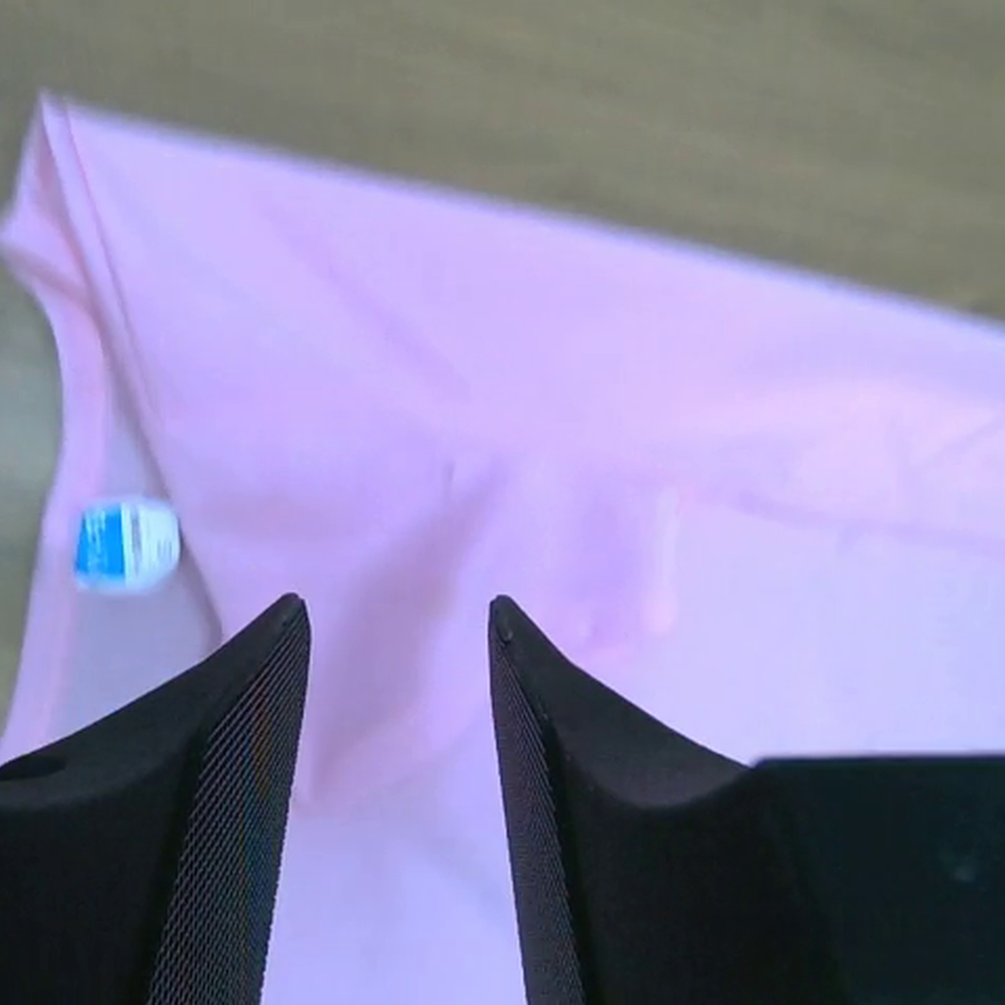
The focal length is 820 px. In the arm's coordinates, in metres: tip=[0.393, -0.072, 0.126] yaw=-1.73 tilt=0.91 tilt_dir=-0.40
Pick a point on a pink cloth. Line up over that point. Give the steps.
Pink cloth: at (788, 501)
Spot straight below the gripper: (303, 574)
Error right in the image ≈ 0.181 m
Error up in the image ≈ 0.023 m
Image right, in the arm's axes = (cos(yaw), sin(yaw)) = (cos(-1.73), sin(-1.73)) = (-0.159, -0.987)
Image up, in the arm's axes = (-sin(yaw), cos(yaw)) = (0.987, -0.159)
Move = error right × image right + error up × image up = 0.181 × (-0.159, -0.987) + 0.023 × (0.987, -0.159) = (-0.006, -0.182) m
Target = tip + move = (0.393, -0.072) + (-0.006, -0.182) = (0.387, -0.254) m
Distance to move = √((-0.006)² + (-0.182)²) = 0.182 m
Lined up before moving (within 0.02 m)? 0.182 ≥ 0.02, so no
